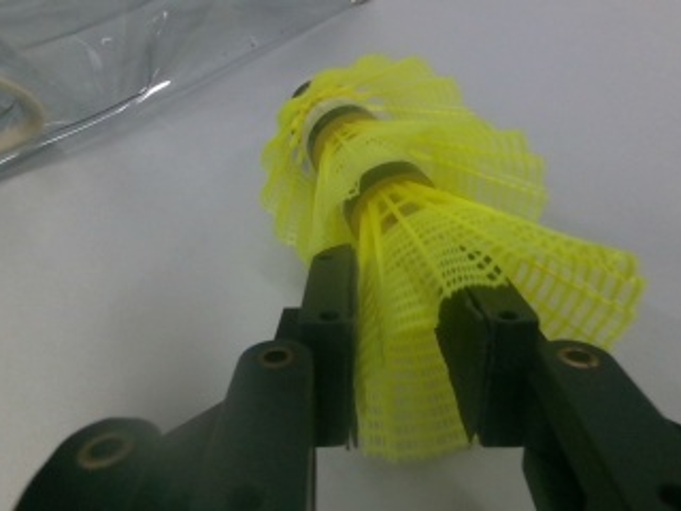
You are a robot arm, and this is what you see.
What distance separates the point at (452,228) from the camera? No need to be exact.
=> Roughly 89 mm
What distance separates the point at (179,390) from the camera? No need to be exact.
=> Roughly 135 mm
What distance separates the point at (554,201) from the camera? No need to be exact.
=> Roughly 156 mm
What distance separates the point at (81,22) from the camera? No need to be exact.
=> Roughly 292 mm
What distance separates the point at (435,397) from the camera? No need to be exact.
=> Roughly 90 mm
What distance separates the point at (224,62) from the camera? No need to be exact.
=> Roughly 239 mm
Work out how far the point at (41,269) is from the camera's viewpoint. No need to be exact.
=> Roughly 172 mm
